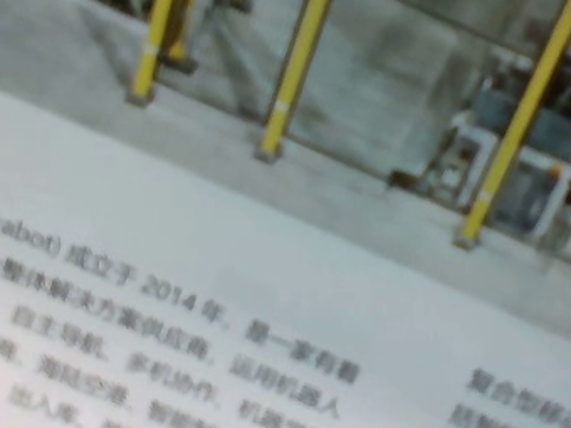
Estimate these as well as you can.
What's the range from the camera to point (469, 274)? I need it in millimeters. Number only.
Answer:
120
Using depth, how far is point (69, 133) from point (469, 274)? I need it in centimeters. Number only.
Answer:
5.1
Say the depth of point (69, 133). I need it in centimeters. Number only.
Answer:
12.5
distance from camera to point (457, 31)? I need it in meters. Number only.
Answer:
0.114
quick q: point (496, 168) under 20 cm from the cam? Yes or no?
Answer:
Yes.
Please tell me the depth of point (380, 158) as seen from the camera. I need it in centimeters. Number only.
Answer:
11.9
